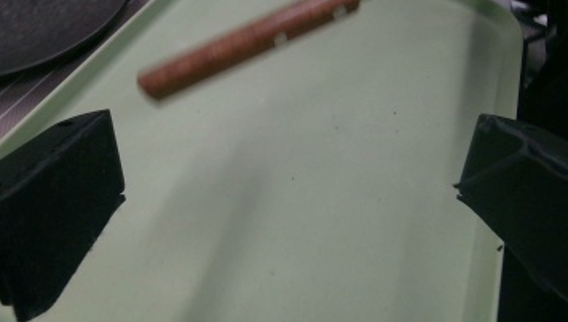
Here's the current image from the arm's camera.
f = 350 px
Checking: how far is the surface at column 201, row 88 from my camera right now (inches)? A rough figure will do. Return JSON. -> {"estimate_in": 9}
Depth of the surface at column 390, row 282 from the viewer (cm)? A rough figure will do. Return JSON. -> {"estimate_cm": 19}
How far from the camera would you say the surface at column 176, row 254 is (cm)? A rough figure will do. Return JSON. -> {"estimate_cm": 17}
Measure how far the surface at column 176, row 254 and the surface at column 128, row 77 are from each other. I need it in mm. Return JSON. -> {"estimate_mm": 120}
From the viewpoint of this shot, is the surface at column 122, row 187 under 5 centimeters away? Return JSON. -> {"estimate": false}
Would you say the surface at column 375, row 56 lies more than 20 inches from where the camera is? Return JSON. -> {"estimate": false}
